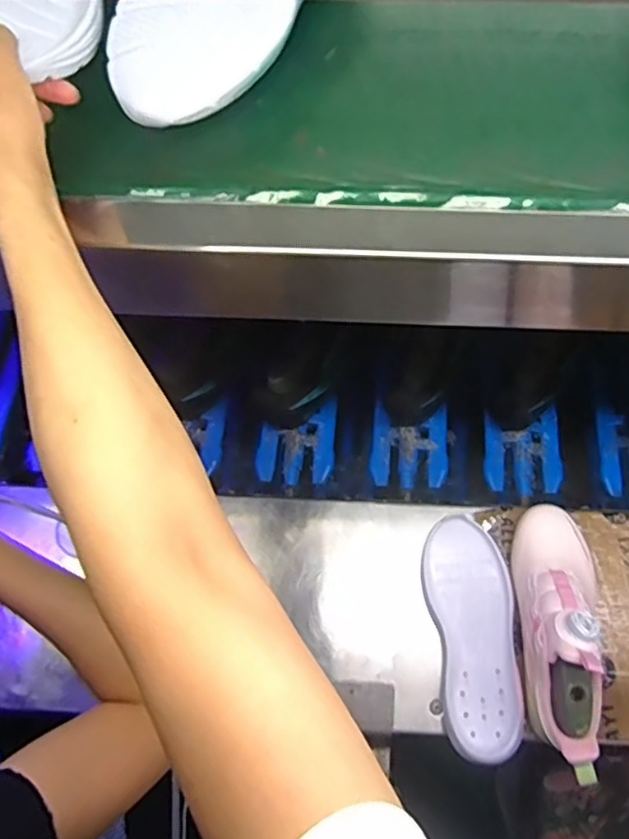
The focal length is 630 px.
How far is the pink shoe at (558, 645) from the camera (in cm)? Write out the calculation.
Edges: (547, 504), (580, 786)
Physical span across the view ≈ 26.8 cm
Span in pixels = sqrt((580 - 547)^2 + (786 - 504)^2) = 284 px
Distance from the camera = focal length * physical span / span in pixels = 630 * 26.8 / 284 = 59.5 cm
